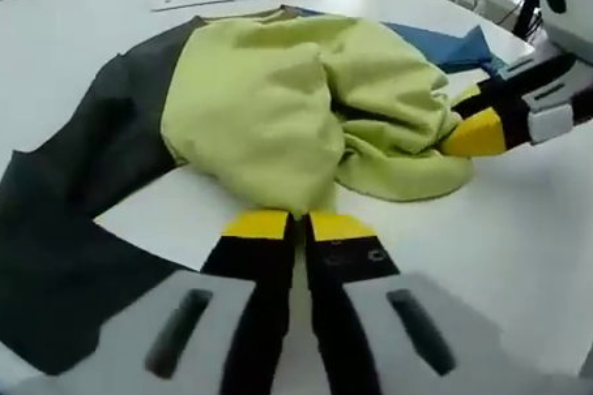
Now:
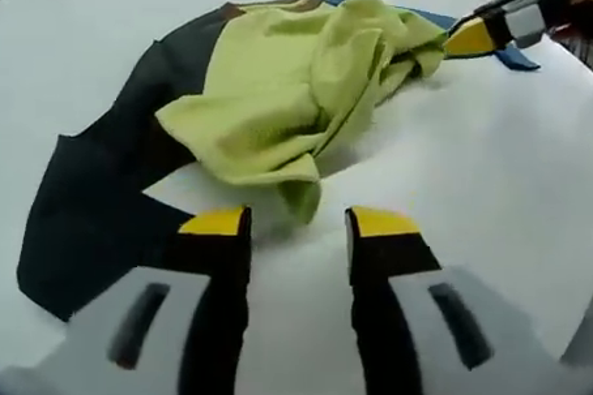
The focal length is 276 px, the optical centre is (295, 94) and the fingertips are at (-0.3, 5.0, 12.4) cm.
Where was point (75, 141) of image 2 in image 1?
[28, 158]
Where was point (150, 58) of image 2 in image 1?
[111, 71]
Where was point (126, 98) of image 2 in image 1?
[82, 112]
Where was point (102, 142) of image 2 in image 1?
[54, 160]
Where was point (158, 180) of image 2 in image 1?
[113, 205]
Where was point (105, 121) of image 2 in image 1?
[59, 137]
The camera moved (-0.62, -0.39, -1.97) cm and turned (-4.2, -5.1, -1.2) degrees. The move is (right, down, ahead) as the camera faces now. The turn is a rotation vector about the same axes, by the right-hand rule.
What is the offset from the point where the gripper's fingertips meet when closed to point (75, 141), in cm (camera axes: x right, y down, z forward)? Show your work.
In image 1: (28, 158)
Lens distortion: too large to triangulate
Estimated depth ≈ 14.4 cm
Right of the camera ≈ -15.3 cm
Down from the camera ≈ 3.3 cm
Offset = (right, down, depth) − fingertips = (-15.3, 3.3, 14.4) − (-0.3, 5.0, 12.4) = (-15.0, -1.7, 2.0) cm
Between the fingers? no
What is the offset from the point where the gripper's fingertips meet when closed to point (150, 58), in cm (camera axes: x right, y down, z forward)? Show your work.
In image 1: (111, 71)
Lens distortion: too large to triangulate
Estimated depth ≈ 22.8 cm
Right of the camera ≈ -13.3 cm
Down from the camera ≈ -3.4 cm
Offset = (right, down, depth) − fingertips = (-13.3, -3.4, 22.8) − (-0.3, 5.0, 12.4) = (-13.0, -8.4, 10.4) cm
Between the fingers? no
